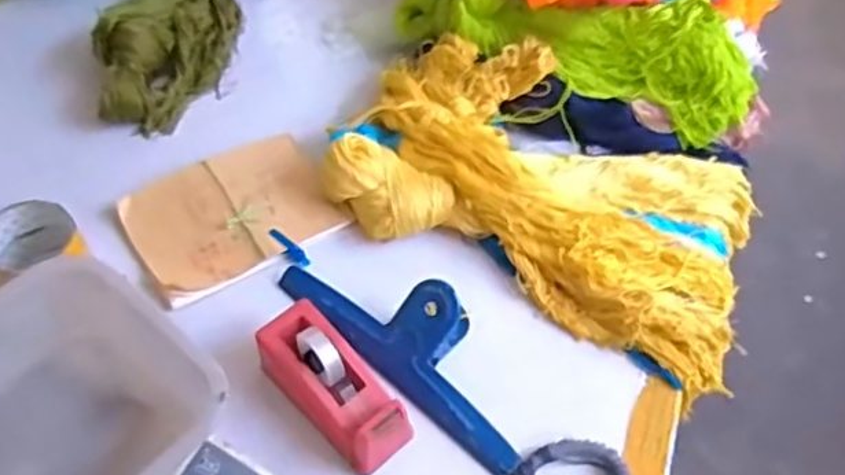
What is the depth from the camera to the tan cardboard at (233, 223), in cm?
81.6
